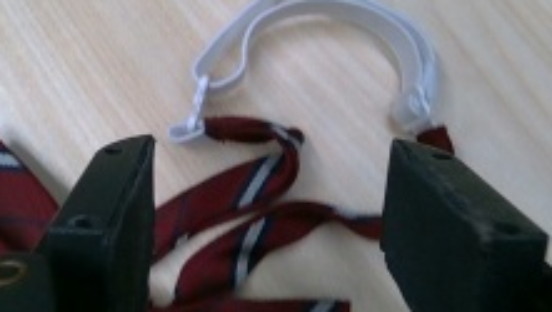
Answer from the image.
> what depth is the white elastic neck strap at (313,8) at
6.8 inches
> What distance separates the spot at pixel (46,71) from the camera?
6.7 inches
> Checking: how far is the spot at pixel (26,228) from my camera right now?
5.8 inches
> Looking at this photo, what's the depth of the spot at pixel (420,175)?
3.5 inches
> Give me the depth of the spot at pixel (73,83).
6.6 inches
> Guess how far the spot at pixel (21,215) is from the lens.
5.8 inches
> Distance of the spot at pixel (163,138) from the lens?
6.6 inches
> How far off is the spot at pixel (378,13) from whoever took this picture?
6.8 inches
